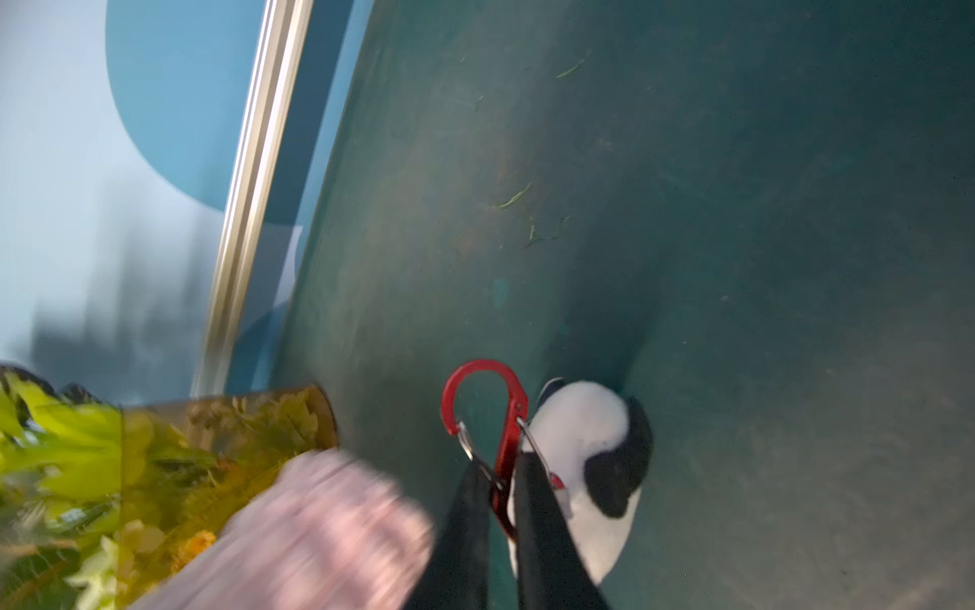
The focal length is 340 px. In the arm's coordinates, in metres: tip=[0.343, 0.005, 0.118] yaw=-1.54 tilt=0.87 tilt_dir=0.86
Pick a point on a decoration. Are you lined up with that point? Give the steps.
Decoration: at (580, 438)
Going straight down, the gripper lands at: (640, 405)
Error right in the picture ≈ -0.019 m
Error up in the picture ≈ -0.012 m
Picture right, in the arm's axes = (cos(yaw), sin(yaw)) = (cos(-1.54), sin(-1.54)) = (0.031, -1.000)
Picture up, in the arm's axes = (-sin(yaw), cos(yaw)) = (1.000, 0.031)
Move = error right · picture right + error up · picture up = -0.019 · (0.031, -1.000) + (-0.012) · (1.000, 0.031) = (-0.013, 0.019) m
New position = tip + move = (0.343, 0.005) + (-0.013, 0.019) = (0.330, 0.024) m
Length of the move = √((-0.013)² + 0.019²) = 0.023 m
Lined up (within 0.02 m)? 0.023 ≥ 0.02, so no
